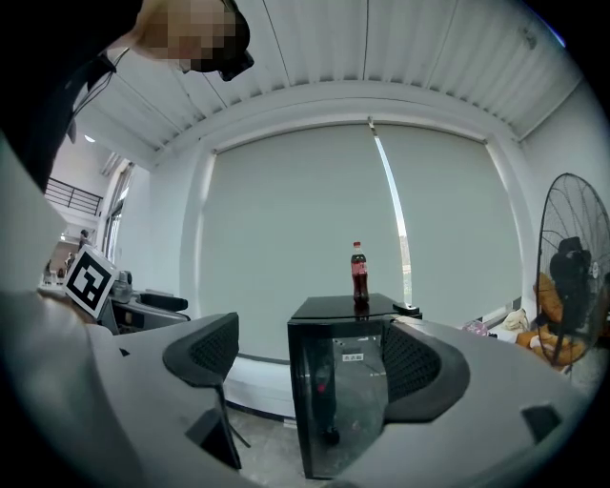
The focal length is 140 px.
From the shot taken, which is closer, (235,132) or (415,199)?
(415,199)

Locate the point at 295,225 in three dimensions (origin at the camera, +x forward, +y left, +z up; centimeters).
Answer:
(105.4, 7.4, 15.7)

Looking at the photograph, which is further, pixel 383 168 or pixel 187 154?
pixel 187 154

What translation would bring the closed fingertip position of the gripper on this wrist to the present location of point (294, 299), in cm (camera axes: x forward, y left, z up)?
(88.0, 7.7, -32.5)

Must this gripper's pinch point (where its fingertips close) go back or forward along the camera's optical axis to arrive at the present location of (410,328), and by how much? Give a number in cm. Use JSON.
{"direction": "back", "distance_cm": 5.2}

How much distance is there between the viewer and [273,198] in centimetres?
112.0

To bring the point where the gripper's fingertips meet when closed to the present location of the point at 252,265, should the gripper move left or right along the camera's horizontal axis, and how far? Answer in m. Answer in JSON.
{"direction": "left", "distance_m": 0.410}

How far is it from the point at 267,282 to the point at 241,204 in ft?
2.308

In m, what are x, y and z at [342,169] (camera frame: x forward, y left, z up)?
(1.058, -0.294, 0.622)

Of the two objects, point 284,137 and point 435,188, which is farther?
point 284,137

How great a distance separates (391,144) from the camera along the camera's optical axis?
102.2 cm

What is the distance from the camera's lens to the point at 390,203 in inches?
37.78

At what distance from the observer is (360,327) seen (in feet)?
1.081

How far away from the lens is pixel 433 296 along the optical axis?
81.0 cm

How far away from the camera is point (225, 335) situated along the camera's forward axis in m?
0.066

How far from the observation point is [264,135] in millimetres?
1237

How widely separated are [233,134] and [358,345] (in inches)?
75.20

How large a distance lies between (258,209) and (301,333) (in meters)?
1.015

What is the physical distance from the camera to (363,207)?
0.989 metres

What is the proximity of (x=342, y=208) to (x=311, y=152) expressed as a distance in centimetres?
59.2

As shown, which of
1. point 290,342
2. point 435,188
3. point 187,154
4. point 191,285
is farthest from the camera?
point 187,154

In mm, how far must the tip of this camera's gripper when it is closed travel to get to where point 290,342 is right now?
332

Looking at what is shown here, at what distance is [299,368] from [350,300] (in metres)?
0.331

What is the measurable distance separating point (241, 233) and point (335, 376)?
1121 mm

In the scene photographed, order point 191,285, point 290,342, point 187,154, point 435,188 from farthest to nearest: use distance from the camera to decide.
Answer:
point 187,154
point 191,285
point 435,188
point 290,342

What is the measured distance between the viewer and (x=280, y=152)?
1182 millimetres

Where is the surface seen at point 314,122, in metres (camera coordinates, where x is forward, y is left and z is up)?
(1.131, -0.078, 1.192)
